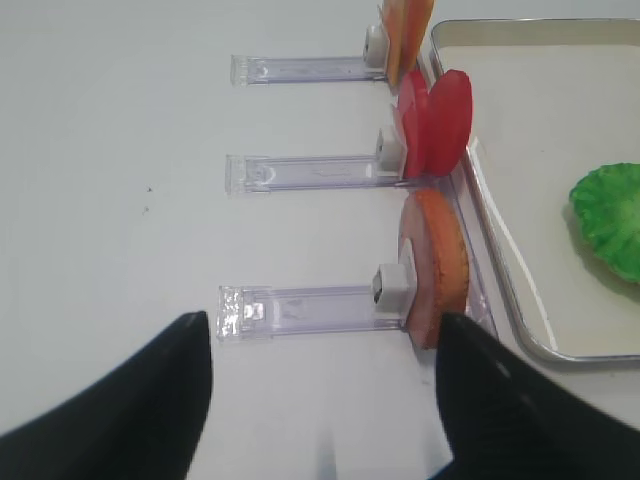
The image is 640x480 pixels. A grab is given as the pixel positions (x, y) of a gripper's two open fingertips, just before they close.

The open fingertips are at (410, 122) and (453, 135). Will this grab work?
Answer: No

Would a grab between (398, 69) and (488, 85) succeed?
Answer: No

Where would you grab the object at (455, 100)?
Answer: [[384, 111], [481, 131]]

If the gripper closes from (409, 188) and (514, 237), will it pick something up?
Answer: No

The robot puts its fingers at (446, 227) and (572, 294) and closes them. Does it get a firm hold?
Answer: No

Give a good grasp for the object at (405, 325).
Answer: [[384, 239], [486, 281]]

